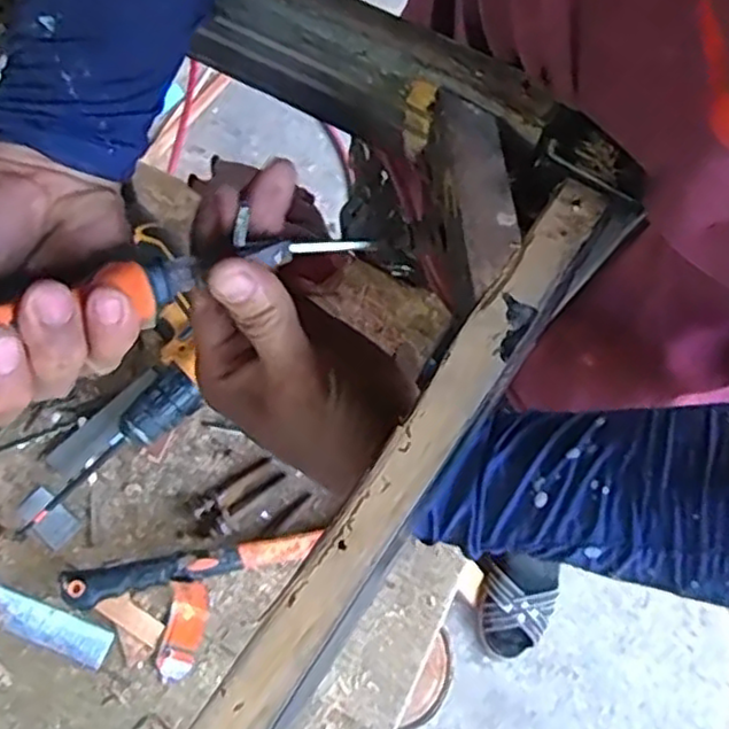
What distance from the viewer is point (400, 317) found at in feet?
2.405

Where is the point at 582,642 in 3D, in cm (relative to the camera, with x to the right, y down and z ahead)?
(31.7, 40.3, 113.2)

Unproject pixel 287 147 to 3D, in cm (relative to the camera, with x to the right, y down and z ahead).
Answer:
(-14.5, -41.0, 143.2)

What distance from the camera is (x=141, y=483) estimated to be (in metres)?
0.682

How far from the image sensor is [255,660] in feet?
0.791

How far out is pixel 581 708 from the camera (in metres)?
1.103

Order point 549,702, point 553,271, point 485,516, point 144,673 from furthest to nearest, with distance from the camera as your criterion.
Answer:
point 549,702 > point 144,673 > point 485,516 > point 553,271

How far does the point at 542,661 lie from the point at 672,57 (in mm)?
1034

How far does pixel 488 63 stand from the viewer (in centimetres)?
31.7

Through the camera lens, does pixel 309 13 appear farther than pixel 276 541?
No

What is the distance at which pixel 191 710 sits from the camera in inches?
24.76

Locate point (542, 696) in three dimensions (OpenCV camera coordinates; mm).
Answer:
(252, 469, 1105)

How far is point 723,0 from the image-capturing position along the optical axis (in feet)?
0.605

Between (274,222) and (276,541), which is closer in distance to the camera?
(274,222)

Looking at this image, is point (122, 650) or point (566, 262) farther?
point (122, 650)

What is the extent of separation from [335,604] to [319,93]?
0.801 feet

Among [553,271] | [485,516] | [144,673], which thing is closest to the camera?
[553,271]

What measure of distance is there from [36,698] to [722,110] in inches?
25.68

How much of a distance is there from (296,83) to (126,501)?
1.431 feet

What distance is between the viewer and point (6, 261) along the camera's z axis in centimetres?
30.0

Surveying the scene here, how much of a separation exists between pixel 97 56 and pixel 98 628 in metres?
0.500

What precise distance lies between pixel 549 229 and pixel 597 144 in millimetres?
42

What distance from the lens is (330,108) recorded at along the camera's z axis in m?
0.380
